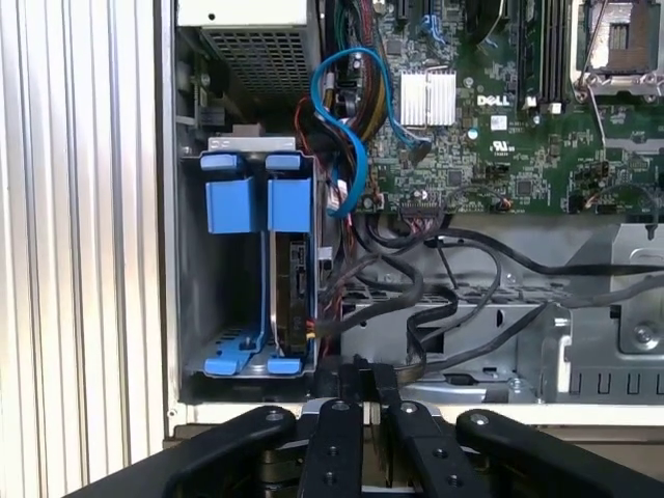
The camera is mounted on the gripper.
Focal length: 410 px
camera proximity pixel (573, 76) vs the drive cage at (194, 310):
The drive cage at (194, 310).
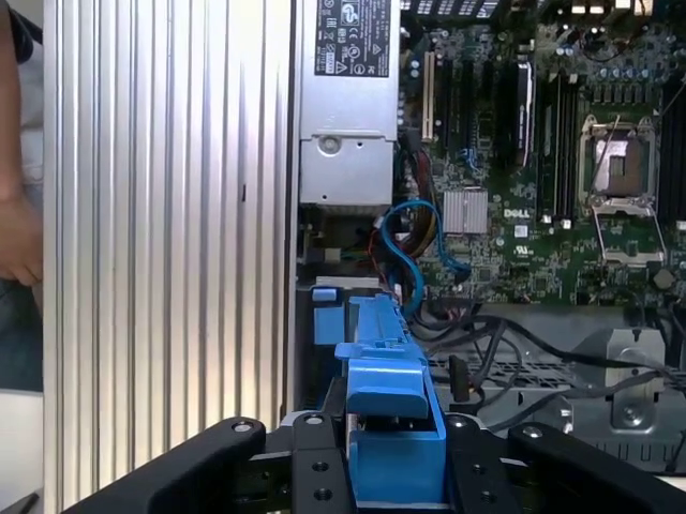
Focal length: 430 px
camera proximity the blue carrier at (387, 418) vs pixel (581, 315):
The blue carrier at (387, 418).
